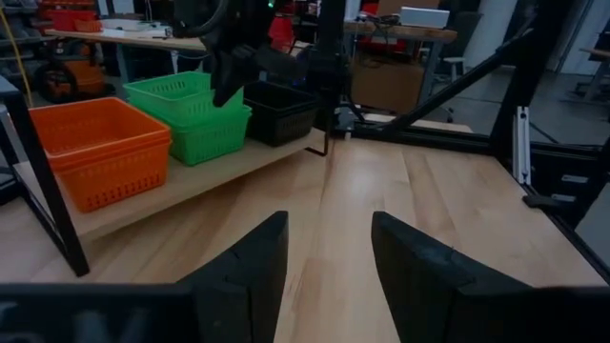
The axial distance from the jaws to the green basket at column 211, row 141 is 29.9 centimetres.
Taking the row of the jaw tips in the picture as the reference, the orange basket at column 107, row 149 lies above it.
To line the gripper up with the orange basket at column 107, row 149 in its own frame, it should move 19.9 centimetres to the left and 2.0 centimetres down.
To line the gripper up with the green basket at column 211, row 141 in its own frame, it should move 13.7 centimetres to the left and 4.2 centimetres down.
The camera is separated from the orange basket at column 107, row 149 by 28.8 centimetres.
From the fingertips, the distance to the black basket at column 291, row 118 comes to 36.4 centimetres.
